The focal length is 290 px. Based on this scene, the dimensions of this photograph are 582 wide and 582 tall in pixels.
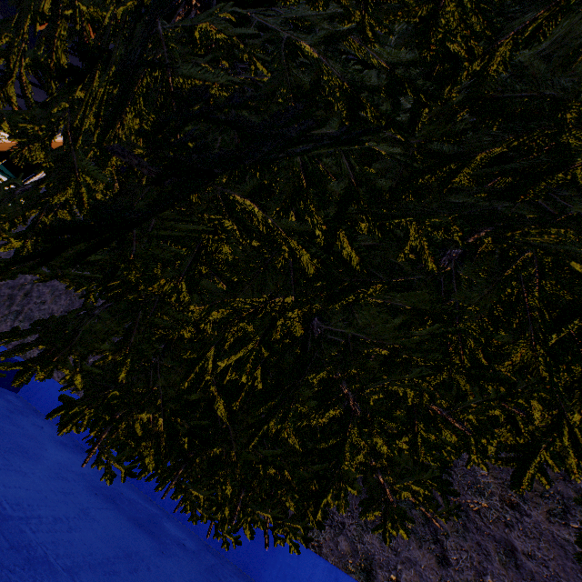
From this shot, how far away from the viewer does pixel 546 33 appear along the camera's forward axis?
137 centimetres

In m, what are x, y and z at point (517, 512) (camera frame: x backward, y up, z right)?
(-3.04, -2.31, 2.37)

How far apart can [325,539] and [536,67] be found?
432 centimetres

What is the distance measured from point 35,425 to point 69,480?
6.19 ft

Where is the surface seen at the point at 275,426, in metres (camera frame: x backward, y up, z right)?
(-1.07, -0.50, -0.06)

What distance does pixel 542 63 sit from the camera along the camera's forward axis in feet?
4.14

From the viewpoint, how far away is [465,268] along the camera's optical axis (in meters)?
1.57

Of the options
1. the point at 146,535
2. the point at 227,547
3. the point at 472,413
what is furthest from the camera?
the point at 146,535

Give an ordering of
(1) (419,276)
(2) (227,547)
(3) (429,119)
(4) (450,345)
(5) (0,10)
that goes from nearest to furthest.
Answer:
1. (4) (450,345)
2. (1) (419,276)
3. (3) (429,119)
4. (2) (227,547)
5. (5) (0,10)

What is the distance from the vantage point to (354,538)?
3.21m

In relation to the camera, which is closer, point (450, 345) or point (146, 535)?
point (450, 345)

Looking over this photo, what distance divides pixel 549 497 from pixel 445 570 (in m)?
1.34

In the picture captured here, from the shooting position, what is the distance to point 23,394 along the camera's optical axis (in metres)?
5.54

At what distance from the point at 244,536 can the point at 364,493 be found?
4.92 feet

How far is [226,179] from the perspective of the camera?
1.44 meters

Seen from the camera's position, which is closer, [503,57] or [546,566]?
[503,57]

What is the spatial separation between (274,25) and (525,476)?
12.5 ft

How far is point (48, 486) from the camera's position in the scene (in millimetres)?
2707

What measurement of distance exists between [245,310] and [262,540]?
10.4 ft

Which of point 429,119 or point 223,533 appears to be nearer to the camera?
point 429,119

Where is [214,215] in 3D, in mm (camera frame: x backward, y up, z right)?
(-1403, 362, -371)

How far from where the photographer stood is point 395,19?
101 centimetres

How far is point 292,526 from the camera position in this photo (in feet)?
5.78
